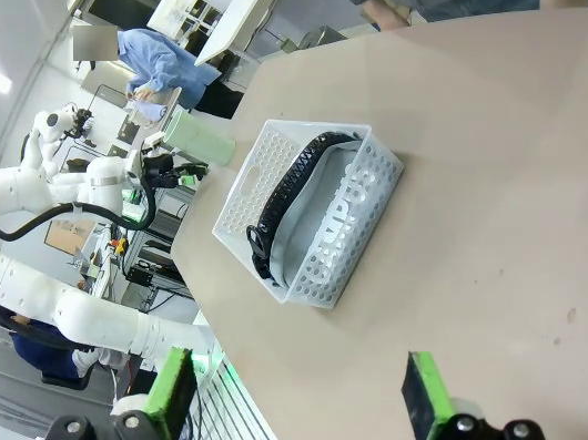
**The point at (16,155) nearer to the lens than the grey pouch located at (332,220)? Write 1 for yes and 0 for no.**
0

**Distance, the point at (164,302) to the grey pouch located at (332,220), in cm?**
Somewhere around 207cm.

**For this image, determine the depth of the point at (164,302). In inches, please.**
Somewhere near 90in.

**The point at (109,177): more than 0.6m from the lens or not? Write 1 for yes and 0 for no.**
1

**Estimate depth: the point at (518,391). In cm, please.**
25cm.

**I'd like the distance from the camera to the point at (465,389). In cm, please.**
Its depth is about 29cm.

